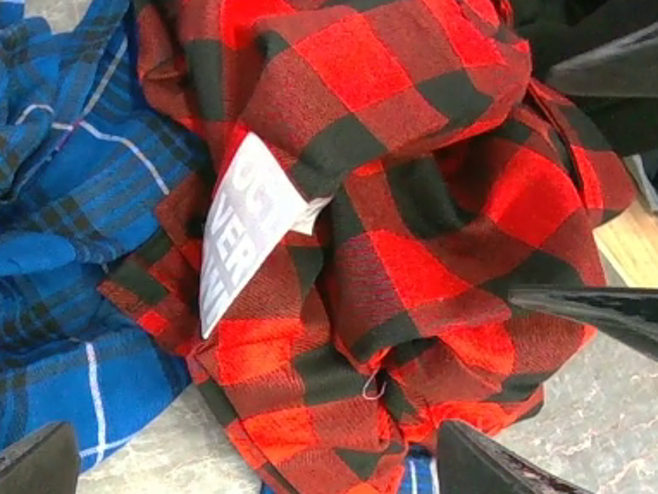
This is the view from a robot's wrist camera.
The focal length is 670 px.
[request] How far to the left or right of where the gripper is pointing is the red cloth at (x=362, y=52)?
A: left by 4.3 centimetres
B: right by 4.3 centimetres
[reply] B: right by 4.3 centimetres
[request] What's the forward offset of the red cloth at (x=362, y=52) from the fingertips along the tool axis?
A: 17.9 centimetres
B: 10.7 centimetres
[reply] A: 17.9 centimetres
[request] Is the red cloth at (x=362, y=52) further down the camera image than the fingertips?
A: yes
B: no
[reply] B: no
